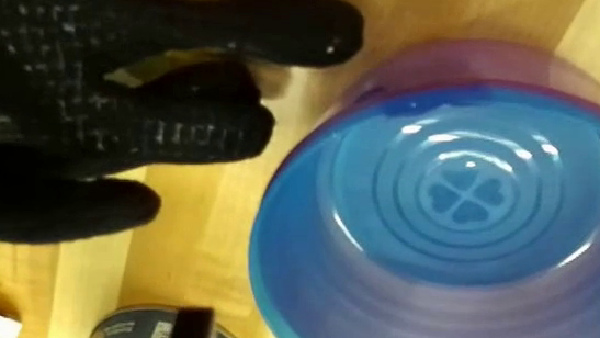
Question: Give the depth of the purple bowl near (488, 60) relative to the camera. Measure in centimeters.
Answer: 20.6

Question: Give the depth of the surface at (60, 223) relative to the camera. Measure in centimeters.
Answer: 21.3

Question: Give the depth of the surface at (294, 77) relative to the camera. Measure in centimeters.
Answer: 25.5

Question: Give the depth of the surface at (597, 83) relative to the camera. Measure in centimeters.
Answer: 23.5

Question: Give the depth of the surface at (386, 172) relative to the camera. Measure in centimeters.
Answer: 25.2

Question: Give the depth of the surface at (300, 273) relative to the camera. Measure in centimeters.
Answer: 24.5

